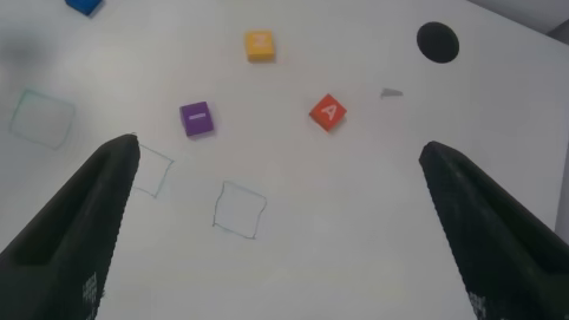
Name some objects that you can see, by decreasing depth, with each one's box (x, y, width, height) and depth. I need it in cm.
yellow letter cube: [246, 31, 29, 30], 43.8 cm
purple letter cube: [181, 102, 33, 35], 41.0 cm

